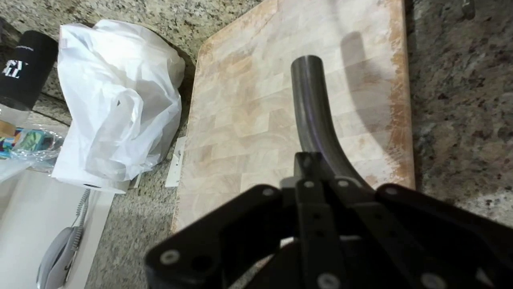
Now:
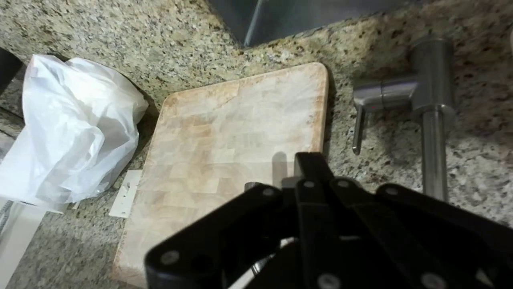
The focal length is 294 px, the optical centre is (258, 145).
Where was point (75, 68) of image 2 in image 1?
[101, 30]
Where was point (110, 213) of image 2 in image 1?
[166, 185]
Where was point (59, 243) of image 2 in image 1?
[127, 222]
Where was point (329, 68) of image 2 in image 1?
out of view
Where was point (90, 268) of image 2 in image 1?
[155, 242]
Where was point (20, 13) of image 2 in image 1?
out of view
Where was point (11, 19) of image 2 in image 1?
out of view
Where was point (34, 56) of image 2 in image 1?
[62, 27]
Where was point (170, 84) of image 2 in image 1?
[200, 27]
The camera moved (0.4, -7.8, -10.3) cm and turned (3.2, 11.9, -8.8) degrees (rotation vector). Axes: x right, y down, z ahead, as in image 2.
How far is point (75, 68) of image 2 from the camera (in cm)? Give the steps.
Same point in image 1: (101, 30)
Lens distortion: small
Without the rotation = (101, 30) rotated by (-3.2, -11.9, 8.8) degrees = (39, 4)
Parallax in y = 4 - 68 = -64 px
Pixels from centre = 4 - 145 = -141 px
Depth = (focal length * move down - pixels from centre * move ahead) / parallax = (294 * (-7.8) - (-141) * (-10.3)) / (-64) = (-2293.2 - 1452.3) / (-64) = -3745.5 / (-64) = 58.5 cm
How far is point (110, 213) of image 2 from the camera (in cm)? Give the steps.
Same point in image 1: (166, 185)
Lens distortion: small
Without the rotation = (166, 185) rotated by (-3.2, -11.9, 8.8) degrees = (85, 185)
Parallax in y = 185 - 213 = -28 px
Pixels from centre = 185 - 145 = 40 px
Depth = (focal length * move down - pixels from centre * move ahead) / parallax = (294 * (-7.8) - 40 * (-10.3)) / (-28) = (-2293.2 - (-412)) / (-28) = -1881.2 / (-28) = 67.2 cm
